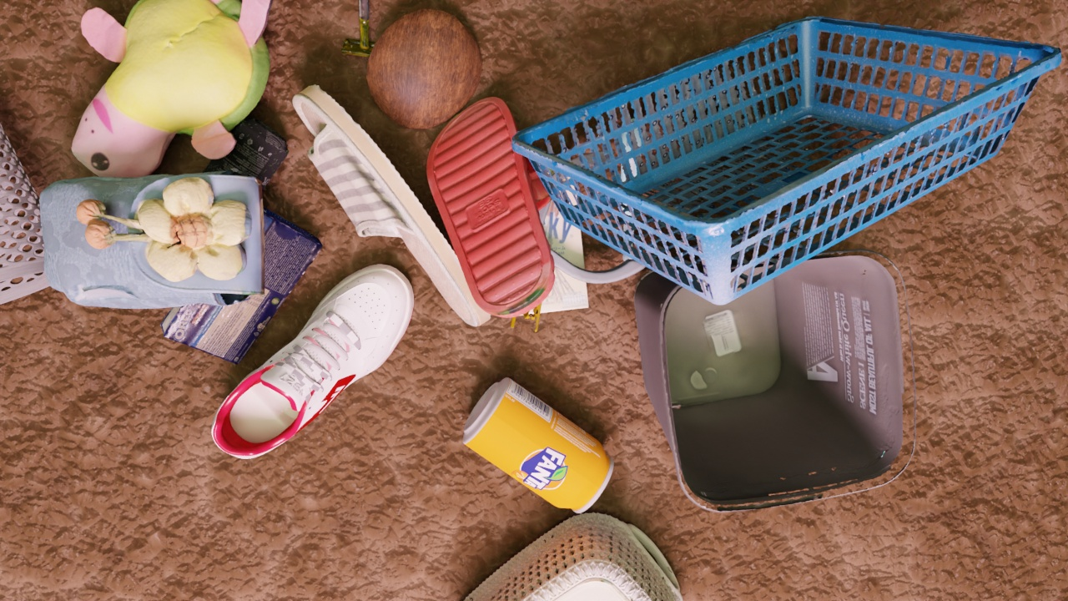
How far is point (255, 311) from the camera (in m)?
0.72
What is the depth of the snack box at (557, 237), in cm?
76.8
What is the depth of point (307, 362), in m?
0.69
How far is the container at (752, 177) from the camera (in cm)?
63.0
